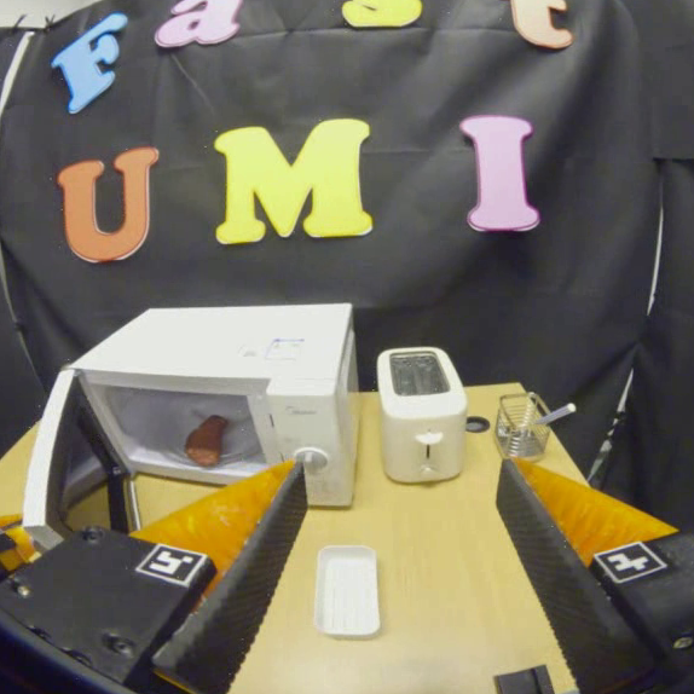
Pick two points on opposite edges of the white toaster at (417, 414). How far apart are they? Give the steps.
Actual span: about 12.1 cm
Edge pixels: (381, 417), (465, 411)
Span in pixels = sqrt((465 - 381)^2 + (417 - 411)^2) = 84 px
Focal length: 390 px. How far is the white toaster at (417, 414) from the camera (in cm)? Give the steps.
Depth = focal length * actual span / span in pixels = 390 * 12.1 / 84 = 56.2 cm
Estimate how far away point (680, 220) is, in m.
0.720
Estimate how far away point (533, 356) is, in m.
0.948
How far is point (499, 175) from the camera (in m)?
0.798
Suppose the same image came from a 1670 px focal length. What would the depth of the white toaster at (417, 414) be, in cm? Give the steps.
Depth = focal length * actual span / span in pixels = 1670 * 12.1 / 84 = 240.6 cm
